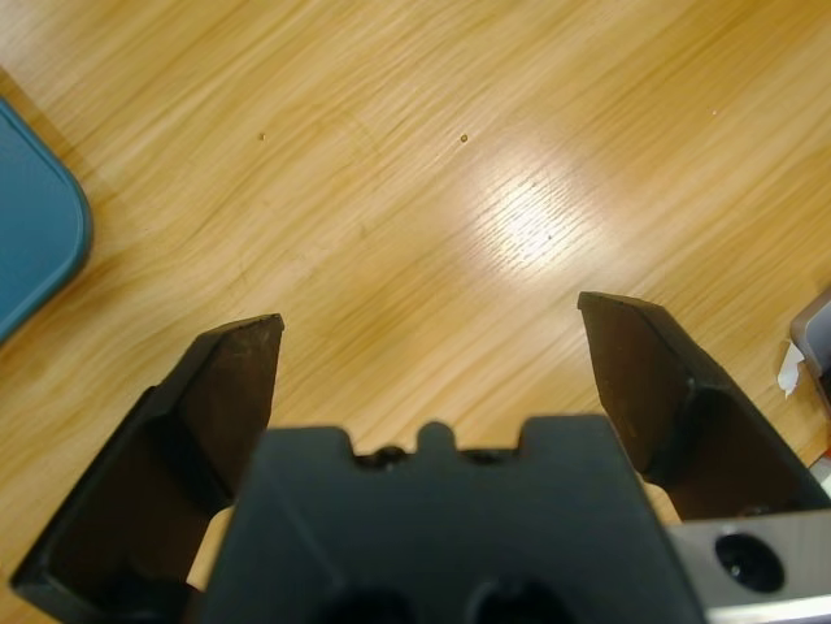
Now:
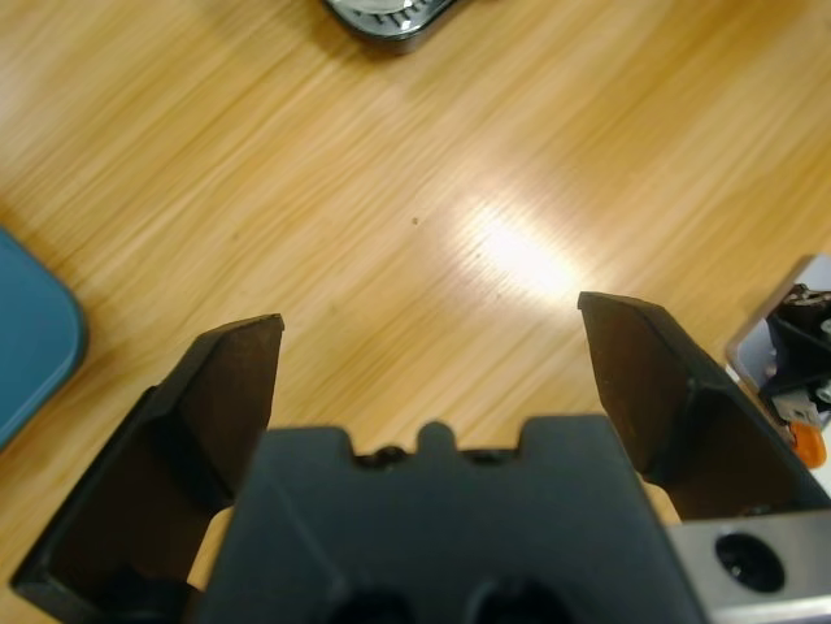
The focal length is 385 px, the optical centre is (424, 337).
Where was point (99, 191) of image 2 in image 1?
[115, 71]
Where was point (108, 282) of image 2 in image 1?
[119, 176]
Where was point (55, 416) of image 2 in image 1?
[53, 321]
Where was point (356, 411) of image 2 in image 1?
[378, 350]
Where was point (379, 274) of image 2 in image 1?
[418, 198]
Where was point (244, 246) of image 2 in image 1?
[270, 149]
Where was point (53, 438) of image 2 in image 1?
[51, 346]
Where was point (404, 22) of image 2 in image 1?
out of view
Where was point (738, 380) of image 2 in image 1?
[800, 361]
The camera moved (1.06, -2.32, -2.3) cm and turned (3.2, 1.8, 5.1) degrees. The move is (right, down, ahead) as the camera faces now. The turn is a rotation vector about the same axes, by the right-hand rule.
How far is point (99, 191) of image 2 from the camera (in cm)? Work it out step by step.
In image 1: (115, 71)
Lens distortion: too large to triangulate
Depth by eye ≈ 19.4 cm
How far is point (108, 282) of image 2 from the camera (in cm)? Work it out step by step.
In image 1: (119, 176)
Lens distortion: small
With the camera's turn undone = (119, 176) rotated by (-3.2, -1.8, -5.1) degrees = (93, 225)
Disparity in y = 225 - 282 = -57 px
Pixels from centre = 225 - 337 = -112 px
Depth = (focal length × move down - pixels from centre × move ahead) / disparity = (385 × (-2.32) - (-112) × (-2.3)) / (-57) = (-893.2 - 257.6) / (-57) = -1150.8 / (-57) = 20.2 cm
